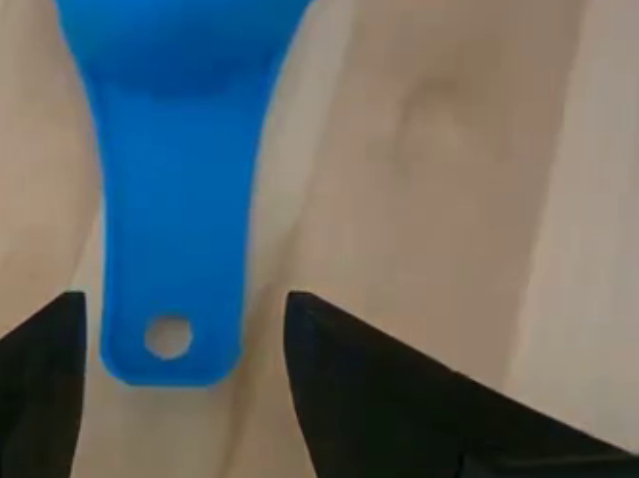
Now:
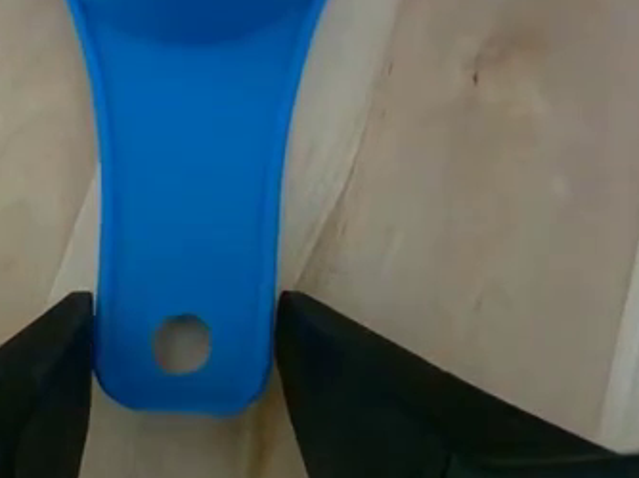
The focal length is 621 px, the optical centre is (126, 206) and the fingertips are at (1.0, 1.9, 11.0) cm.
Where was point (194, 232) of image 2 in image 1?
[179, 246]
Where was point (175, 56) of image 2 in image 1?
[162, 108]
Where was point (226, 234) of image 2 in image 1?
[205, 246]
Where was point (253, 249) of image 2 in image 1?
[226, 258]
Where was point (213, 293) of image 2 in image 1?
[195, 294]
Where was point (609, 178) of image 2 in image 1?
[508, 198]
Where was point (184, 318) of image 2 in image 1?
[172, 314]
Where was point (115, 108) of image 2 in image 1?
[115, 150]
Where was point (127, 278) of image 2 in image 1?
[127, 283]
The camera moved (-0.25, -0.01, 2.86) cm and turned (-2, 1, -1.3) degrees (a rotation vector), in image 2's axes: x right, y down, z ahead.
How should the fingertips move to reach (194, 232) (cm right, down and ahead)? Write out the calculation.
Match in image 1: (179, 246)
Lens distortion: small
Without the rotation = (179, 246) rotated by (2, -1, 1.3) degrees = (167, 225)
Parallax in x = 167 − 194 = -27 px
Pixels from centre = 167 − 126 = 41 px
Depth = (focal length × move right − pixels from centre × move ahead) ÷ parallax = (621 × (-0.25) − 41 × 2.86) ÷ (-27) = (-155.25 − 117.26) ÷ (-27) = -272.51 ÷ (-27) = 10.1 cm
Right of the camera = (x − centre x) × depth ÷ focal length = (194 − 126) × 10.1 ÷ 621 = 1.1 cm
Down from the camera = (y − centre y) × depth ÷ focal length = (232 − 206) × 10.1 ÷ 621 = 0.4 cm
From the fingertips = (right, down, depth) − fingertips = (1.1, 0.4, 10.1) − (1.0, 1.9, 11.0) = (0.1, -1.5, -0.9) cm
Between the fingers? maybe
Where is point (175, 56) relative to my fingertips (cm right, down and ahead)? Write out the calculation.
Match in image 1: (162, 108)
Lens distortion: small
Without the rotation = (162, 108) rotated by (2, -1, 1.3) degrees = (154, 86)
Parallax in y = 86 − 56 = 30 px
Pixels from centre = 86 − 206 = -120 px
Depth = (focal length × move down − pixels from centre × move ahead) ÷ parallax = (621 × (-0.01) − (-120) × 2.86) ÷ 30 = (-6.21 − (-343.2)) ÷ 30 = 336.99 ÷ 30 = 11.2 cm
Right of the camera = (x − centre x) × depth ÷ focal length = (175 − 126) × 11.2 ÷ 621 = 0.9 cm
Down from the camera = (y − centre y) × depth ÷ focal length = (56 − 206) × 11.2 ÷ 621 = -2.7 cm
From the fingertips = (right, down, depth) − fingertips = (0.9, -2.7, 11.2) − (1.0, 1.9, 11.0) = (-0.1, -4.6, 0.2) cm
Between the fingers? no
